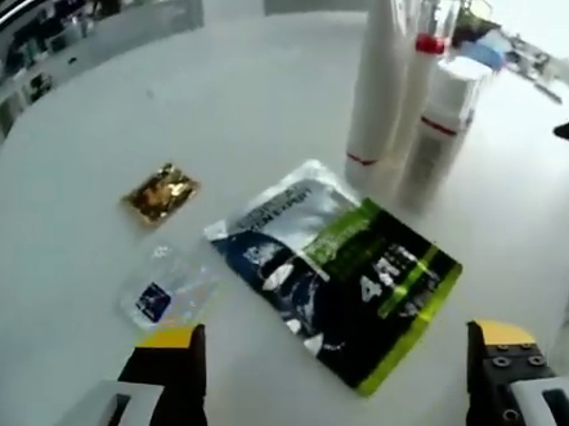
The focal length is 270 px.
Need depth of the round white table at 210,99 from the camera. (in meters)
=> It's roughly 0.353 m from the lens.
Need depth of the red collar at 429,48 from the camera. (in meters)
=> It's roughly 0.152 m from the lens.
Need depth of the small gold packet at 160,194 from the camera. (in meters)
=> It's roughly 0.232 m from the lens.
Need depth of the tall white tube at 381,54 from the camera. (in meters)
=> It's roughly 0.135 m from the lens.
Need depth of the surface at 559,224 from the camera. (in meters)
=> It's roughly 0.187 m from the lens.
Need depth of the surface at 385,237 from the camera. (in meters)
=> It's roughly 0.188 m from the lens.
